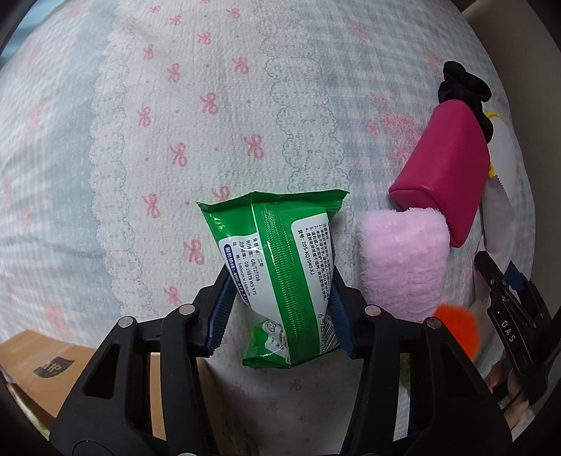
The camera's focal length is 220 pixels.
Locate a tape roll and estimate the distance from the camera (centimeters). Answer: I don't see the tape roll anywhere in the frame.
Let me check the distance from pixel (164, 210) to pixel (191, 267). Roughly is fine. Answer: 4 centimetres.
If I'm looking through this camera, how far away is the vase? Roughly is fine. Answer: I can't find the vase in this picture.
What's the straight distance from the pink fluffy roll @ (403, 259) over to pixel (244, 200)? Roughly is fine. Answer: 8 centimetres.
